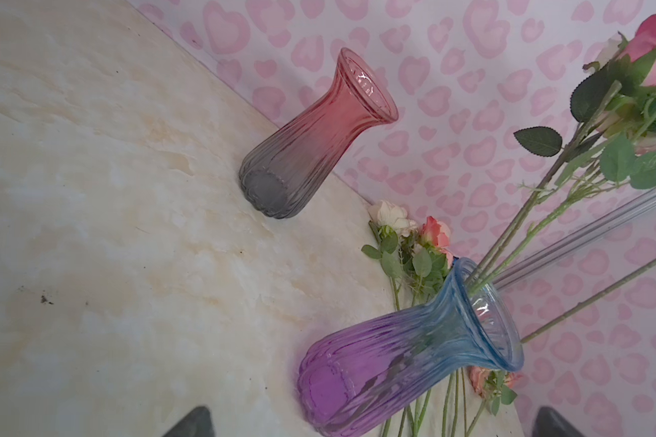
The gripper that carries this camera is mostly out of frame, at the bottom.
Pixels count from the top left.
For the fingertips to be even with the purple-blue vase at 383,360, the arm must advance 0.18 m.
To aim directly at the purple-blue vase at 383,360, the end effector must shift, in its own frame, down.
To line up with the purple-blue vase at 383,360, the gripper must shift right.
